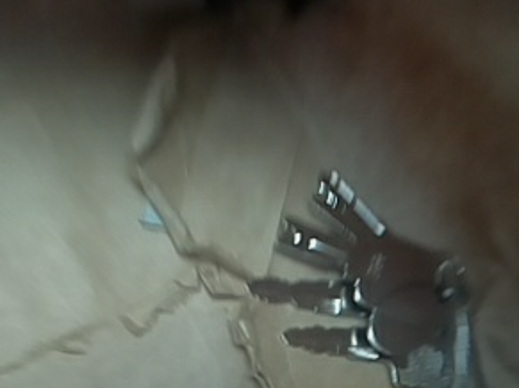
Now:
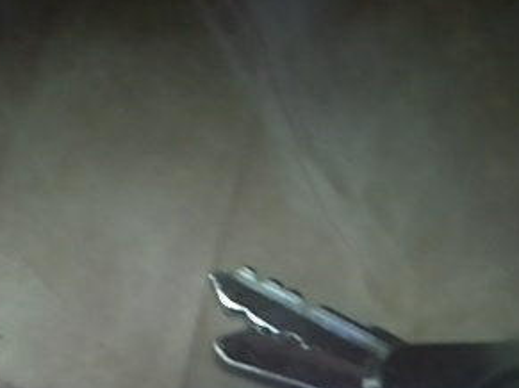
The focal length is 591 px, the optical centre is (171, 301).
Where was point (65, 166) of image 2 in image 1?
[219, 152]
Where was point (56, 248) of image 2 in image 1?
[218, 189]
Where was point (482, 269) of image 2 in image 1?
[407, 193]
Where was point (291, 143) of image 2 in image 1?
[320, 138]
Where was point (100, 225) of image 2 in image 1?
[236, 178]
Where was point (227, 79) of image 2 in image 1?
[290, 109]
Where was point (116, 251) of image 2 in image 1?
[243, 190]
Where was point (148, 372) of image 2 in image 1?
[259, 241]
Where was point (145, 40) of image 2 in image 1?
[252, 92]
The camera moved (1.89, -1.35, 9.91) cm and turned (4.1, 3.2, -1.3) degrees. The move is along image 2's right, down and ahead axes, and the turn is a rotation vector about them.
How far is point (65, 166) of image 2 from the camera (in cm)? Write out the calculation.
In image 1: (219, 152)
Lens distortion: small
Without the rotation = (219, 152) rotated by (-4.1, -3.2, 1.3) degrees = (188, 197)
Disparity in x = 188 - 65 = 123 px
Pixels from centre = 188 - 171 = 17 px
Depth = (focal length * move right - pixels from centre * move ahead) / disparity = (591 * 1.89 - 17 * 9.91) / 123 = (1116.99 - 168.47) / 123 = 948.52 / 123 = 7.7 cm
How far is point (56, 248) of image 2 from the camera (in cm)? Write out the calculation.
In image 1: (218, 189)
Lens distortion: small
Without the rotation = (218, 189) rotated by (-4.1, -3.2, 1.3) degrees = (187, 233)
Disparity in x = 187 - 56 = 131 px
Pixels from centre = 187 - 171 = 16 px
Depth = (focal length * move right - pixels from centre * move ahead) / disparity = (591 * 1.89 - 16 * 9.91) / 131 = (1116.99 - 158.56) / 131 = 958.43 / 131 = 7.3 cm
